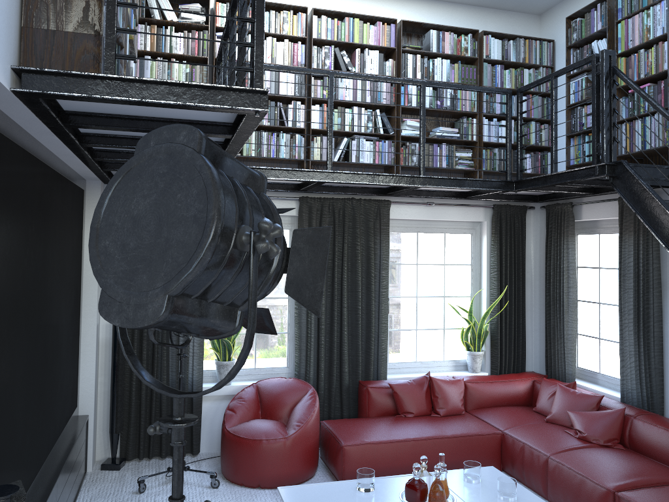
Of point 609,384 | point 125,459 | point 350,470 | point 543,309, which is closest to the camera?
point 350,470

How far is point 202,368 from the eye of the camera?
208 inches

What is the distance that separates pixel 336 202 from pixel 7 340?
346 centimetres

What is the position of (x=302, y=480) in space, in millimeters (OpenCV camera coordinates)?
(-258, 2019, 4623)

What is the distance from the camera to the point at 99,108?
2.67m

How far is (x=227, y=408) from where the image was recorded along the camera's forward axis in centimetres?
495

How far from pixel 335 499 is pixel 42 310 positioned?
2177 millimetres

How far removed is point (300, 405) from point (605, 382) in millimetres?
2956

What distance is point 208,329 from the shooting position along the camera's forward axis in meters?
1.10

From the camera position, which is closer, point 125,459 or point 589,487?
point 589,487

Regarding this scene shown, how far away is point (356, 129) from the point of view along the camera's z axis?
555 centimetres

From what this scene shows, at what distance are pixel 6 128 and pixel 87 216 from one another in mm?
2501

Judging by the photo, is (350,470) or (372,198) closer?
(350,470)

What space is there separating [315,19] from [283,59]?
504 mm

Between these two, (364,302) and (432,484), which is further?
(364,302)

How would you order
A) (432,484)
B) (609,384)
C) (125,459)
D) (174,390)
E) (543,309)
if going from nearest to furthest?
1. (174,390)
2. (432,484)
3. (125,459)
4. (609,384)
5. (543,309)

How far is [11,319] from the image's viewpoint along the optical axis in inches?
105

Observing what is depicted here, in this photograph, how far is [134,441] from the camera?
5.06 m

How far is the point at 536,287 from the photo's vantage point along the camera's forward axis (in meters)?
6.33

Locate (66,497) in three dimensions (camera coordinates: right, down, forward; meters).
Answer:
(-1.78, 1.79, 3.84)

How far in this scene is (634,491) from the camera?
3733 mm

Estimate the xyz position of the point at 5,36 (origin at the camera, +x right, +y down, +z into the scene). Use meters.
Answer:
(-1.16, -0.67, 2.03)

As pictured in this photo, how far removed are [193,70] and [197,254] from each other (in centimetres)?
454
